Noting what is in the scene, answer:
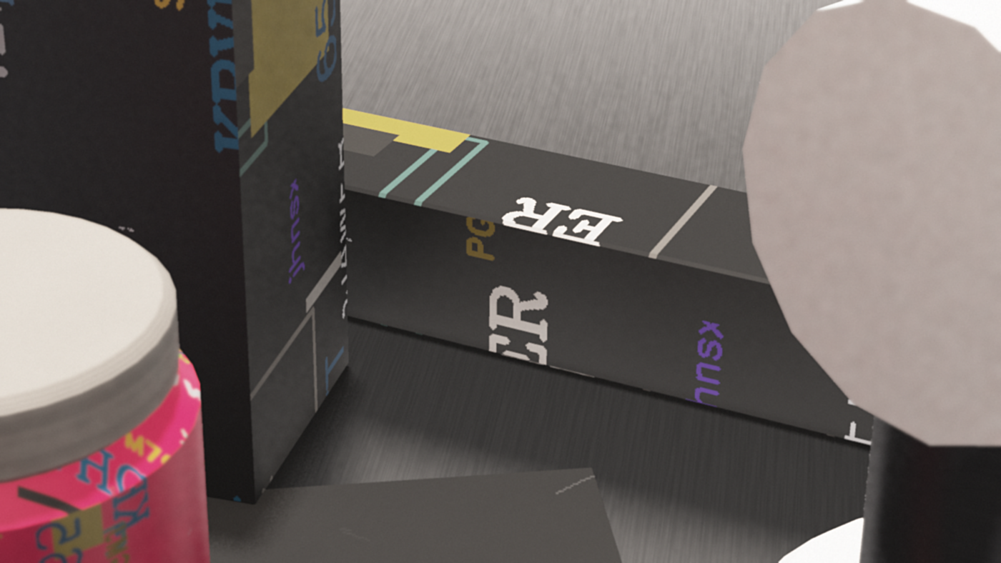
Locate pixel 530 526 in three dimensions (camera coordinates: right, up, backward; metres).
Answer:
(0.007, -0.054, -0.505)

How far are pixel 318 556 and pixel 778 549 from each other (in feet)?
0.326

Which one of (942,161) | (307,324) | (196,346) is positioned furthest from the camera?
(307,324)

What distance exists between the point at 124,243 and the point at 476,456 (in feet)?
0.549

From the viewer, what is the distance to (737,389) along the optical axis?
0.544 metres

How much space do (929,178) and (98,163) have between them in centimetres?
20.2

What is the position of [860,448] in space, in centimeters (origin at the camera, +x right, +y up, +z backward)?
(8.4, -3.9, -53.5)

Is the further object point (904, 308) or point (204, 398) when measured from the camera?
point (204, 398)

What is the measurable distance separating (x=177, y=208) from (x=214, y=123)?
0.074 ft

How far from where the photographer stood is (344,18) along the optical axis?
764 mm

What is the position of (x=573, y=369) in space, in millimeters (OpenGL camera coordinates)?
(18, -22, -562)

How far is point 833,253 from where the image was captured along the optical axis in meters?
0.362

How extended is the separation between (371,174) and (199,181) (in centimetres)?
10.4

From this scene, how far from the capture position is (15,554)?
344 mm

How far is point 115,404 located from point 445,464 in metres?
0.186

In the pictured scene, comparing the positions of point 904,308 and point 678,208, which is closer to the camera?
point 904,308

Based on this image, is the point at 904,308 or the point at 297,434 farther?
the point at 297,434

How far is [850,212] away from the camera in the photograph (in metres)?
0.356

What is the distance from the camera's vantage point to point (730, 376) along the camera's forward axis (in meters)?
0.543

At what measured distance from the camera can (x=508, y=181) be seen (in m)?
0.571

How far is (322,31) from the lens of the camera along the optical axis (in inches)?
20.08

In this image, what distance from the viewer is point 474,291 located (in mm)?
565

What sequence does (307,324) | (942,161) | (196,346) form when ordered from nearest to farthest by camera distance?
(942,161)
(196,346)
(307,324)
